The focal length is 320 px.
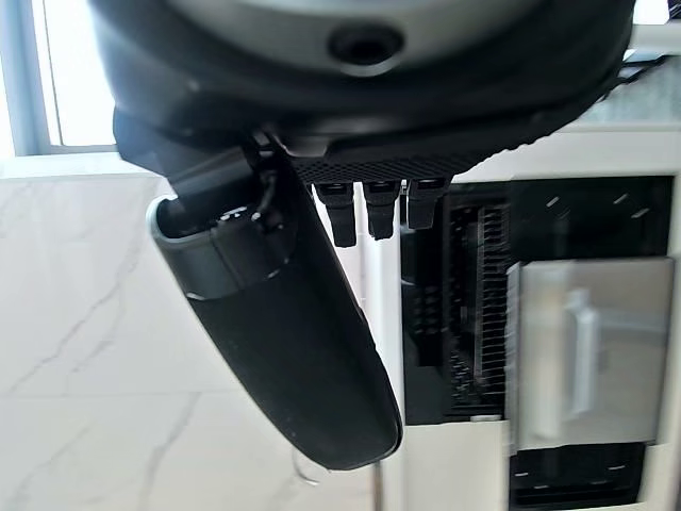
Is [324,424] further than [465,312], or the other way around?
[465,312]

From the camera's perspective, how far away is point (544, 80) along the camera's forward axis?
4.7 cm

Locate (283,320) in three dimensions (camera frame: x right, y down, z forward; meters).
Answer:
(-0.012, 0.011, 0.068)

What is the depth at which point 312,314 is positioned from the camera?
0.227ft

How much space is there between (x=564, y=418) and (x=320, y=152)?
575 mm

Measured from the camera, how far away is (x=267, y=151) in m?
0.061

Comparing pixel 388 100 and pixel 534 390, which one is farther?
pixel 534 390

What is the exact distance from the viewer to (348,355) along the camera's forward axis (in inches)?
3.02

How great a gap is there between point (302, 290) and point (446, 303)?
690mm

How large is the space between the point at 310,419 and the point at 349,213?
0.321 feet

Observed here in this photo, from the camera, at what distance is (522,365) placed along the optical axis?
458 mm

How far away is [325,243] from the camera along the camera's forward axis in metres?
0.075

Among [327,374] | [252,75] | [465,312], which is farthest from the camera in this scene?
[465,312]

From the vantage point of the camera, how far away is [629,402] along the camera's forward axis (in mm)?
462

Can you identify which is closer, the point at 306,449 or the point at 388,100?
the point at 388,100

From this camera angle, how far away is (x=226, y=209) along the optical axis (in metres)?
0.061

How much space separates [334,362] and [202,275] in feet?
0.116

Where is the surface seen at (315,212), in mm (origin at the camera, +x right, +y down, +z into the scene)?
(-6, -13, 75)

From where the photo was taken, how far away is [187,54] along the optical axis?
43mm

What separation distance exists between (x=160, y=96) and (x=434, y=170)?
58mm

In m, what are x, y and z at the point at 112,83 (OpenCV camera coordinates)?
(-0.035, -0.028, 0.049)

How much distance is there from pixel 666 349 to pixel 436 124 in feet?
2.008

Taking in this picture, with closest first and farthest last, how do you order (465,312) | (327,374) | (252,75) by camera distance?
(252,75) → (327,374) → (465,312)
